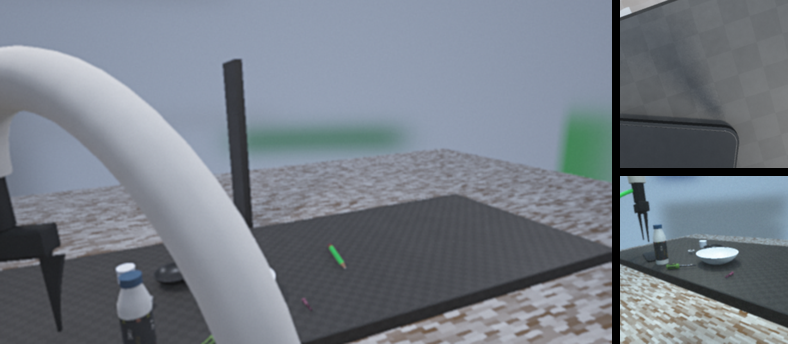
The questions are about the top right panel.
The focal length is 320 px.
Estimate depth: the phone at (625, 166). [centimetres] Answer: Roughly 20.2 centimetres.
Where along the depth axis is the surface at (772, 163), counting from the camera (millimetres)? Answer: Roughly 214 millimetres.
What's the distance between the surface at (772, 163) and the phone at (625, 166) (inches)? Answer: Roughly 3.8 inches.
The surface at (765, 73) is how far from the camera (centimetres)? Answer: Roughly 19.9 centimetres.
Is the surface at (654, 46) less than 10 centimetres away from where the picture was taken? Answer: No.
